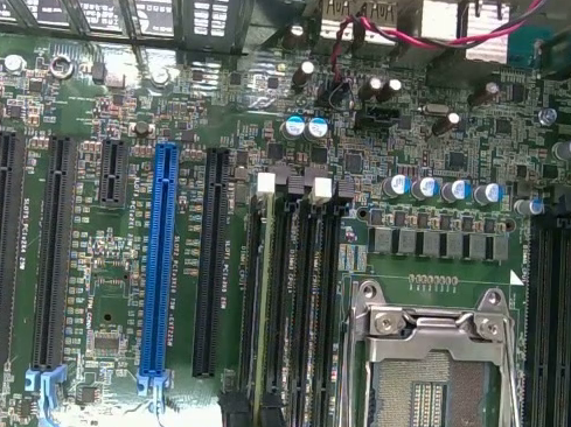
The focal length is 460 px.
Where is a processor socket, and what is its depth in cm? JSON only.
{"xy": [434, 390], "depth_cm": 19.3}
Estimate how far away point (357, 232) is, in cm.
19.5
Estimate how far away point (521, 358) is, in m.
0.199
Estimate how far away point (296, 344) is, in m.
0.189
